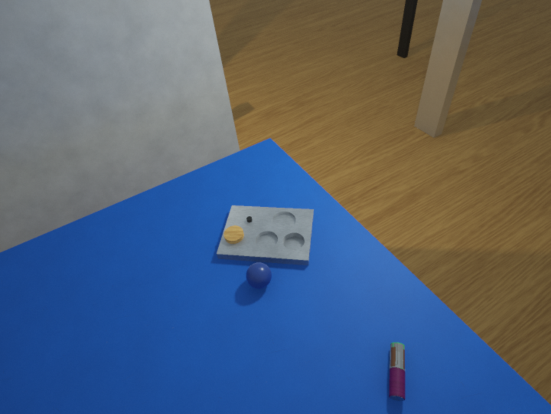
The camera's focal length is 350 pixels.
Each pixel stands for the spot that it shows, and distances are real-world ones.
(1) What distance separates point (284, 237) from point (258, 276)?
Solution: 10 centimeters.
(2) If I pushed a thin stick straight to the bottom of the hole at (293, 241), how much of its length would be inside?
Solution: 1 centimeter.
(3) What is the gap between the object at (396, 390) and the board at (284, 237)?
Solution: 17 centimeters.
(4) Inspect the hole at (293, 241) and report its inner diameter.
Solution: 4 centimeters.
